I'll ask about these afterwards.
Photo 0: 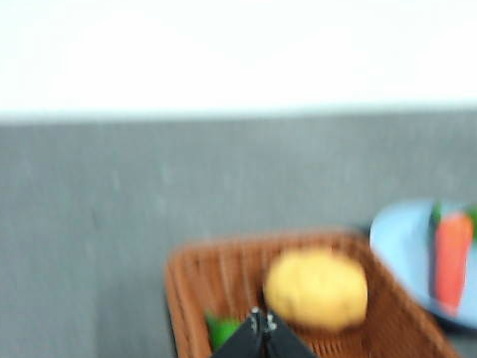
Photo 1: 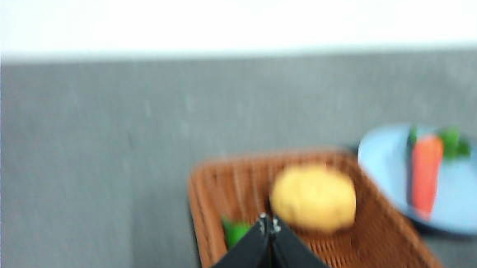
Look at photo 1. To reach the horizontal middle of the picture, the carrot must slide left.
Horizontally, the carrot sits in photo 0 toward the right.
